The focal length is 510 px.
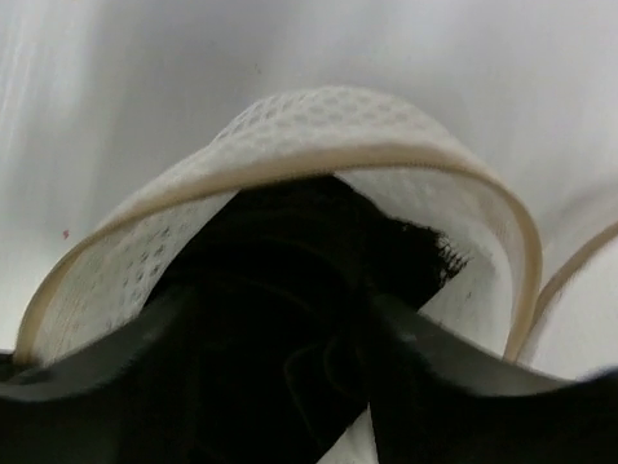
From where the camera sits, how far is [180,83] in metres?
0.187

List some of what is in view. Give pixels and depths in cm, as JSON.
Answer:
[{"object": "black fabric bra", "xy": [308, 243], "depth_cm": 13.1}]

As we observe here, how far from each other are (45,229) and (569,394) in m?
0.201

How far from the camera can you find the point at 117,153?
19.2 centimetres

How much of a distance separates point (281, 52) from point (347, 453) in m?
0.137

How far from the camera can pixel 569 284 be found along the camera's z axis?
0.690 ft

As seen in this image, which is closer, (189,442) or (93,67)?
(189,442)

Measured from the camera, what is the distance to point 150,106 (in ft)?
0.617

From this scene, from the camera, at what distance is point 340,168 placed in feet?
0.387

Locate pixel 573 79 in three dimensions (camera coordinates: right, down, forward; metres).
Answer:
(0.100, -0.058, 0.192)

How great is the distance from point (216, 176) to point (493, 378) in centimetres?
6.9

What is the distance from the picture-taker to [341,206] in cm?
13.1

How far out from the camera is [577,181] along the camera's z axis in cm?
20.1

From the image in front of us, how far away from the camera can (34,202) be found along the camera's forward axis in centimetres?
19.5

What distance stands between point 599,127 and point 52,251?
0.221 meters

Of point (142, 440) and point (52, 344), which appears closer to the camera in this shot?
point (142, 440)

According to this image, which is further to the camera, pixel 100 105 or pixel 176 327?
pixel 100 105

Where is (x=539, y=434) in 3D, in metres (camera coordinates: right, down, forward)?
(0.021, 0.019, 0.048)
